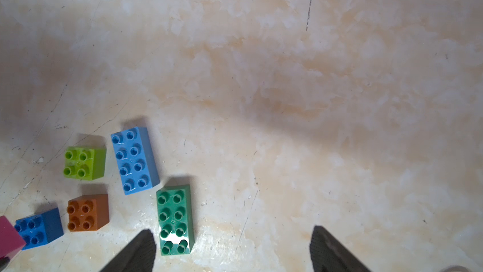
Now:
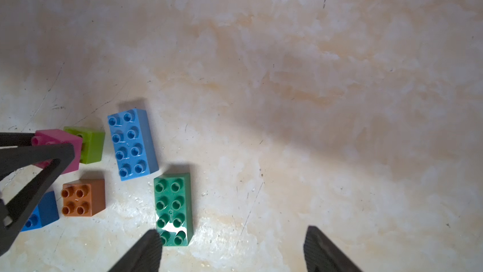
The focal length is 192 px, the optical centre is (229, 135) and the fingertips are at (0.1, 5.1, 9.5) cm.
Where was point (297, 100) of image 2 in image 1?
[286, 113]
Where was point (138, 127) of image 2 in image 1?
[140, 143]
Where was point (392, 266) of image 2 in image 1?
[378, 262]
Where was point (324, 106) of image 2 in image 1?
[310, 118]
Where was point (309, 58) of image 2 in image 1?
[295, 75]
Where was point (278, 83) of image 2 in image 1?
[268, 98]
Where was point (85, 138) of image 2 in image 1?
[88, 155]
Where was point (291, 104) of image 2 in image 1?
[281, 117]
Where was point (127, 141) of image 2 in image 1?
[130, 157]
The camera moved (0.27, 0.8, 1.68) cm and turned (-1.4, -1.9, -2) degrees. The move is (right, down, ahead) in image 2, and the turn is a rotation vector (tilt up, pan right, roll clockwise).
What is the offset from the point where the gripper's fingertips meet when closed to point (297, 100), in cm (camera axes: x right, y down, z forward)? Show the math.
Match in image 1: (286, 113)
Lens distortion: small
With the camera's turn undone = (286, 113) rotated by (1.4, 1.9, 2) degrees = (294, 110)
Shift in y = 110 − 100 = 10 px
Pixels from centre = 110 − 135 = -25 px
Depth = (focal length × move down − pixels from centre × move ahead) ÷ shift = (192 × 0.8 − (-25) × 1.68) ÷ 10 = (153.6 − (-42)) ÷ 10 = 195.6 ÷ 10 = 19.6 cm
Right of the camera ≈ 7.0 cm
Down from the camera ≈ -3.3 cm
Offset = (right, down, depth) − fingertips = (7.0, -3.3, 19.6) − (0.1, 5.1, 9.5) = (6.9, -8.4, 10.1) cm
If I closed now, would that point be between the fingertips? no
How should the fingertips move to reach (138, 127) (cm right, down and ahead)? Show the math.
Match in image 1: (140, 143)
Lens distortion: small
With the camera's turn undone = (140, 143) rotated by (1.4, 1.9, 2) degrees = (148, 135)
Shift in x = 148 − 138 = 10 px
Pixels from centre = 148 − 229 = -81 px
Depth = (focal length × move right − pixels from centre × move ahead) ÷ shift = (192 × 0.27 − (-81) × 1.68) ÷ 10 = (51.84 − (-136.08)) ÷ 10 = 187.92 ÷ 10 = 18.8 cm
Right of the camera = (x − centre x) × depth ÷ focal length = (138 − 229) × 18.8 ÷ 192 = -8.9 cm
Down from the camera = (y − centre y) × depth ÷ focal length = (127 − 135) × 18.8 ÷ 192 = -0.8 cm
Offset = (right, down, depth) − fingertips = (-8.9, -0.8, 18.8) − (0.1, 5.1, 9.5) = (-9.0, -5.9, 9.3) cm
If I closed now, would that point be between the fingertips? no
